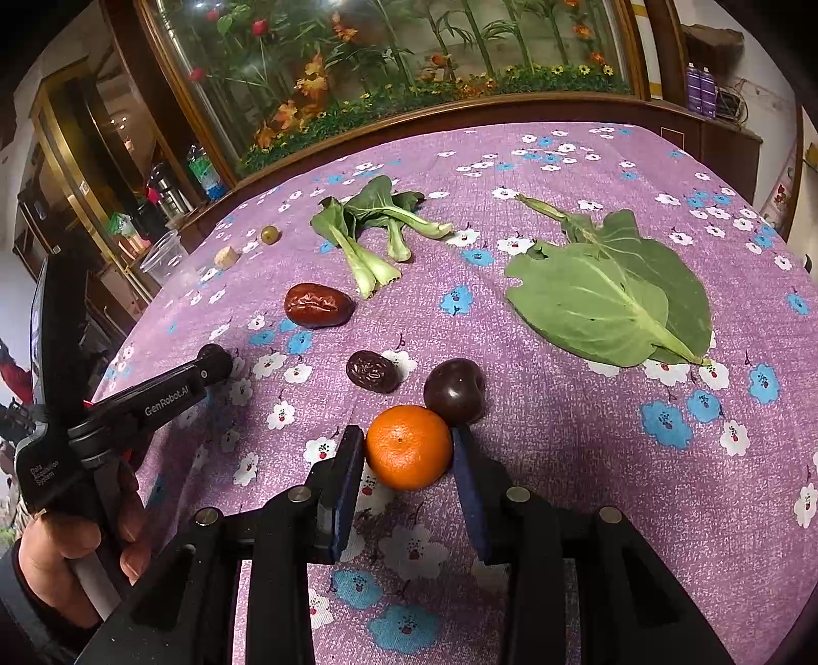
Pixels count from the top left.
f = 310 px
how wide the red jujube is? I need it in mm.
28 mm
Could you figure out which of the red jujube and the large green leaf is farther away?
The red jujube
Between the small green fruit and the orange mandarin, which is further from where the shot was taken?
The small green fruit
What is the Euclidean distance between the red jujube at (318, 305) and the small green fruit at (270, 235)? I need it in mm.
223 mm
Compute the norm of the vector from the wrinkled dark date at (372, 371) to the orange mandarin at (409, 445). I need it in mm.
49 mm
